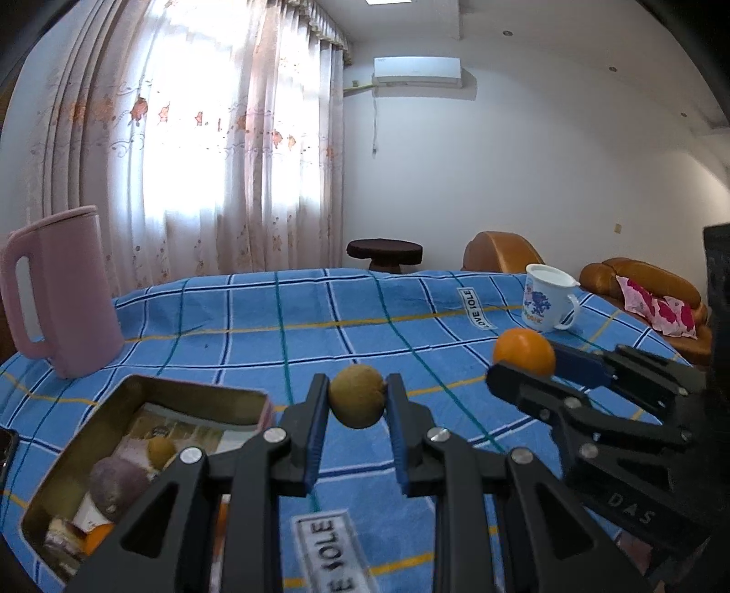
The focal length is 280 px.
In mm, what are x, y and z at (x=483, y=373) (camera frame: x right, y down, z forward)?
(146, 71, 293)

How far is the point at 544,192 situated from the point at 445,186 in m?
0.958

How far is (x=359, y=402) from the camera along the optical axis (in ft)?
0.342

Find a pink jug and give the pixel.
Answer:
(62, 292)

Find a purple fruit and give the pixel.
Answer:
[117, 482]

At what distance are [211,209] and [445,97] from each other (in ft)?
7.307

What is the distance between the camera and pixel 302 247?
6.753ft

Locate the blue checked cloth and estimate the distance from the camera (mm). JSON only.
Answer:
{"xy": [256, 319], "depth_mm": 380}

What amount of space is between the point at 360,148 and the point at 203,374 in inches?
101.91

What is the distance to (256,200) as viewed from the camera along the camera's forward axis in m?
1.392

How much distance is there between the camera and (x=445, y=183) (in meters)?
2.214

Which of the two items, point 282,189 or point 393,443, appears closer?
point 393,443

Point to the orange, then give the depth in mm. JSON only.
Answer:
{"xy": [524, 352], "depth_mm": 117}

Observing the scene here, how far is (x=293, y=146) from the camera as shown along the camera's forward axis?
163.0 cm

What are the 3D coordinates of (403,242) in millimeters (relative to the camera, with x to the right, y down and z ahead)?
(399, -590, 2309)

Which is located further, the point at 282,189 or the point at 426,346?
the point at 282,189

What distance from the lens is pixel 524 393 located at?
101 mm

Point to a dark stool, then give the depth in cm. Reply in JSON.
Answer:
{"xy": [384, 252], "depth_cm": 203.8}

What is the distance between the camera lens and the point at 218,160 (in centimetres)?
108.4

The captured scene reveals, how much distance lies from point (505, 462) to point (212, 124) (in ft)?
4.870

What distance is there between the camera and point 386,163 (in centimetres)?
229.9

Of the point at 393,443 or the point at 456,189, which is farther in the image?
the point at 456,189

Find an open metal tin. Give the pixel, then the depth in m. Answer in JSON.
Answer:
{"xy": [192, 392], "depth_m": 0.195}
